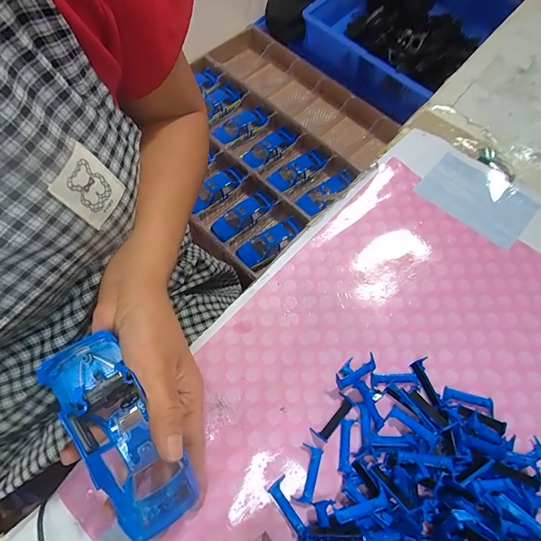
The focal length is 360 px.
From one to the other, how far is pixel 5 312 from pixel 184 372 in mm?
121

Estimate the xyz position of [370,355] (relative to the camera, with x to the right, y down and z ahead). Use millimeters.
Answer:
(83, 71, 300)

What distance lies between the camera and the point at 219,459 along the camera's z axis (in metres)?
0.273

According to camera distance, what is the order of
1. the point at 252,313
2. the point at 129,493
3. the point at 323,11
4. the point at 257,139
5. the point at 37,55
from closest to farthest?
the point at 37,55
the point at 129,493
the point at 252,313
the point at 257,139
the point at 323,11

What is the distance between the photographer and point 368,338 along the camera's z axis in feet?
1.021

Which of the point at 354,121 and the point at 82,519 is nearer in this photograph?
the point at 82,519

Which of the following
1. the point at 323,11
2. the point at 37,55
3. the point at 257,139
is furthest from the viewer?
the point at 323,11

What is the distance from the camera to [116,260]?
285 mm

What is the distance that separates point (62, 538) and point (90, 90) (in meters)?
0.302

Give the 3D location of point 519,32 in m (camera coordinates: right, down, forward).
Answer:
(0.346, -0.330, 0.497)

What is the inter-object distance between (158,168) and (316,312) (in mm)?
197

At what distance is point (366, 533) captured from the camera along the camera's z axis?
0.238m

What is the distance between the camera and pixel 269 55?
2.903 ft

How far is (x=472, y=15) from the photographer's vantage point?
74.9 cm

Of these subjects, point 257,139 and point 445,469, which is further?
point 257,139

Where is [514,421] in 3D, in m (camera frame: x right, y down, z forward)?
(0.191, 0.118, 0.281)

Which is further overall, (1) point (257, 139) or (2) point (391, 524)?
(1) point (257, 139)

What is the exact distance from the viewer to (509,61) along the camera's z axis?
487 mm

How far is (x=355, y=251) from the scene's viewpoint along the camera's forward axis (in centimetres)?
34.7

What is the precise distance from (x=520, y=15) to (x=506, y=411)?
58.3 cm

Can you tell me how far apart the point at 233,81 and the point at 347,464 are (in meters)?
0.800

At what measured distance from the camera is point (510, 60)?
486 mm

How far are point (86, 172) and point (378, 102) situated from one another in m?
0.768
